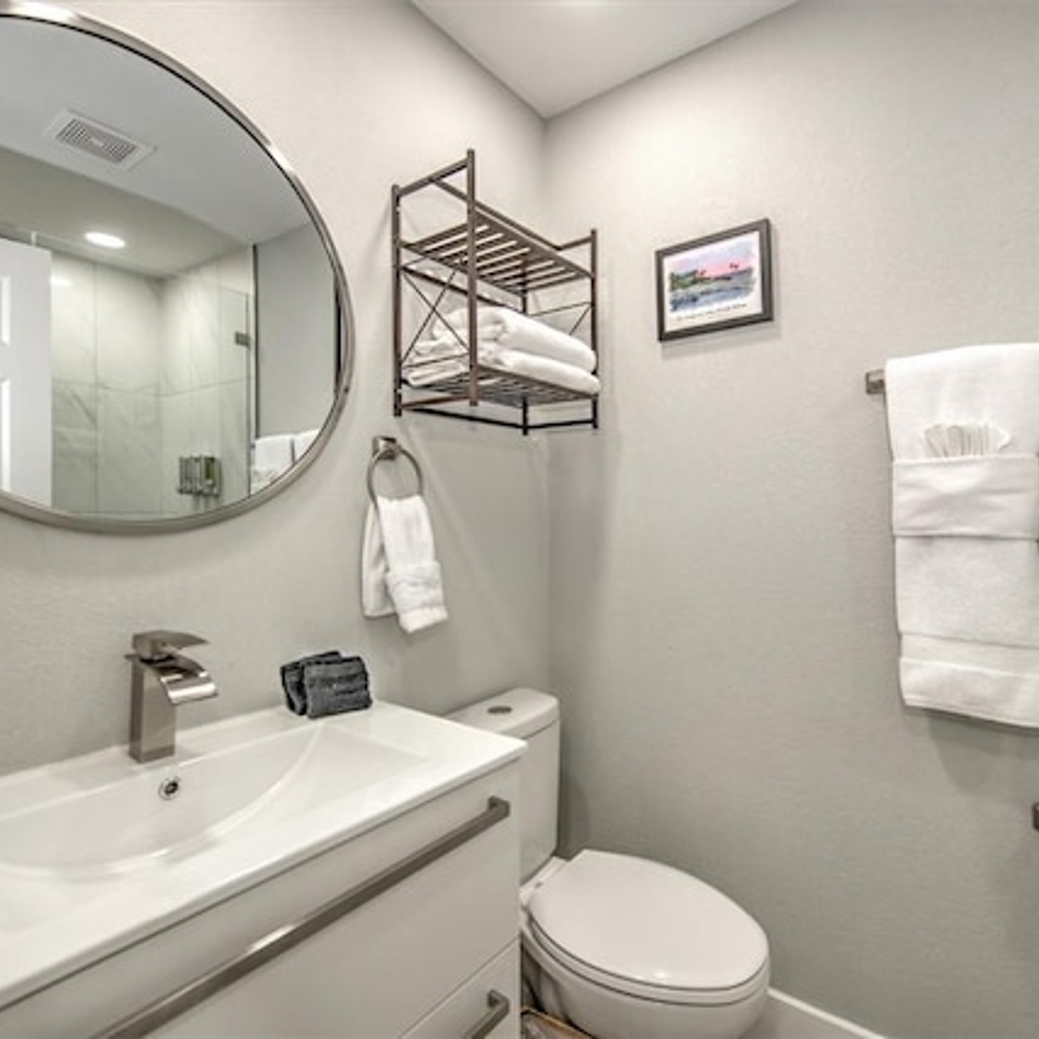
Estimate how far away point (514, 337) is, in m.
1.311
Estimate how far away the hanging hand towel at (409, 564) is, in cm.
127.0
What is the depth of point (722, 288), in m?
1.473
